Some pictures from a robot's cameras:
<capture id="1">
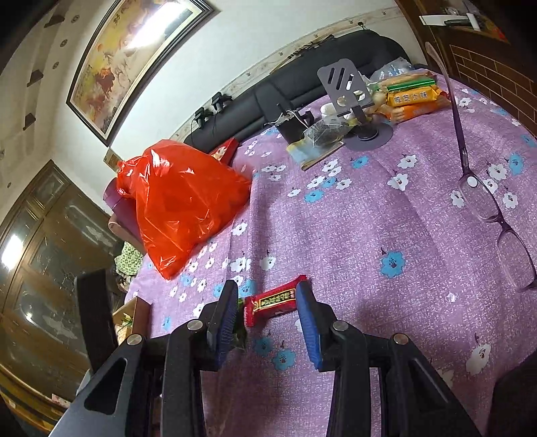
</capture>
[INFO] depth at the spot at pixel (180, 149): 35 cm.
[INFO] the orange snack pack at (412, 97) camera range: 19 cm.
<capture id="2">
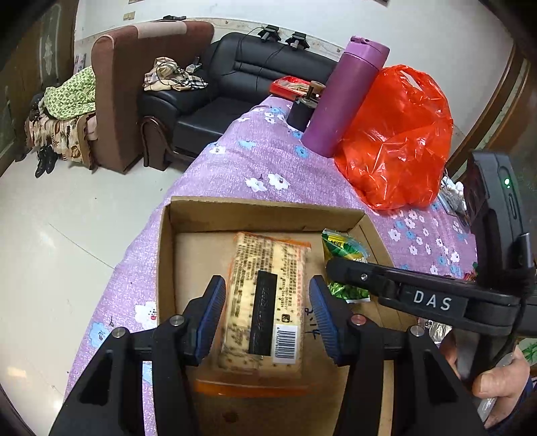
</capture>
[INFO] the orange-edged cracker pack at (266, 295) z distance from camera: 14 cm.
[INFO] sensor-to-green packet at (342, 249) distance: 17 cm.
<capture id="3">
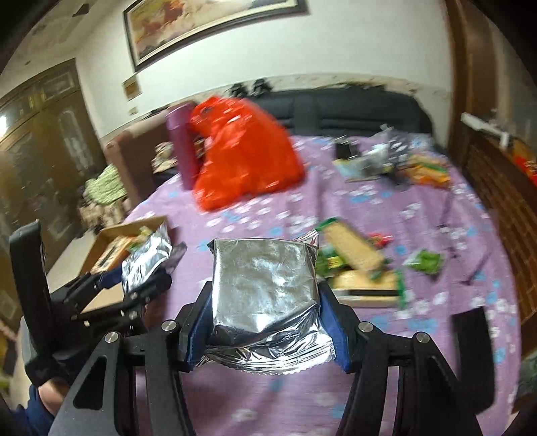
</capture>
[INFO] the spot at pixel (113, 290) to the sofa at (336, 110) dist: 154 cm.
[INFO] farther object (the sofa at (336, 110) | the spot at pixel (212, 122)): The sofa at (336, 110).
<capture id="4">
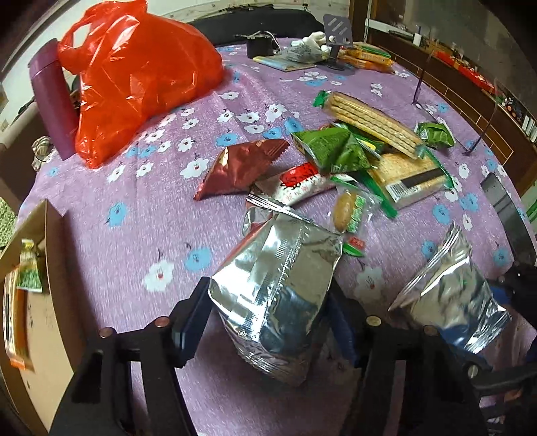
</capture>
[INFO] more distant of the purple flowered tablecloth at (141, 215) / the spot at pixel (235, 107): The spot at pixel (235, 107).
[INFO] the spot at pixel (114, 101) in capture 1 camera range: 135 cm.
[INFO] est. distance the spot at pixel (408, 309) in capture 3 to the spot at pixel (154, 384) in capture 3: 28 cm.
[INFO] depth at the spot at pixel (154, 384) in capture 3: 4 cm.
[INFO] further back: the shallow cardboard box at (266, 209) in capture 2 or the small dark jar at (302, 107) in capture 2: The small dark jar.
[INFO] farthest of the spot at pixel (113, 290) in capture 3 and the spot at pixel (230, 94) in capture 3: The spot at pixel (230, 94) in capture 3.
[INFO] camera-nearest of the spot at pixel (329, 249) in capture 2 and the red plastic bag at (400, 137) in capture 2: The spot at pixel (329, 249) in capture 2.
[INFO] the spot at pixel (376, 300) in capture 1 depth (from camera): 14 cm.
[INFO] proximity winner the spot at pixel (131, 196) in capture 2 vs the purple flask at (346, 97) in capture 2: The purple flask at (346, 97) in capture 2.
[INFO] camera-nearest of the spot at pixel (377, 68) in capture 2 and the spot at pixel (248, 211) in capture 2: The spot at pixel (248, 211) in capture 2.
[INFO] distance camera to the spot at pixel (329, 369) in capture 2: 14 cm.
